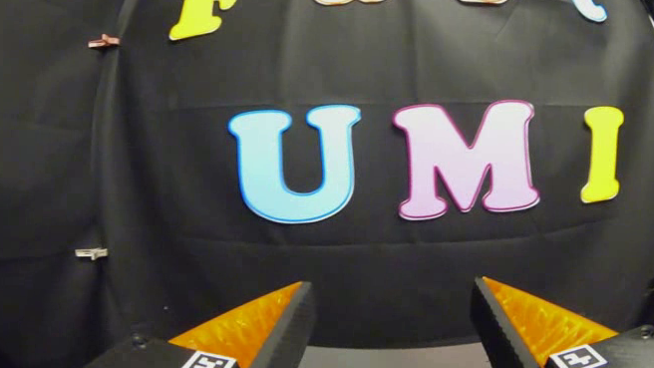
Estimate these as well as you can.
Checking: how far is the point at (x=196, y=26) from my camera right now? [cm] 79.8 cm.
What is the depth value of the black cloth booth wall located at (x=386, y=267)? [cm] 78.3 cm.
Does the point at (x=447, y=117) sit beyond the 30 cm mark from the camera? Yes.
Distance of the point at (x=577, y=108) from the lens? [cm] 67.1 cm.
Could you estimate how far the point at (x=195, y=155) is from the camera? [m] 0.821 m.
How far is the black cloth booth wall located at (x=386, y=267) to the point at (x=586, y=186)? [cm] 61.5 cm.
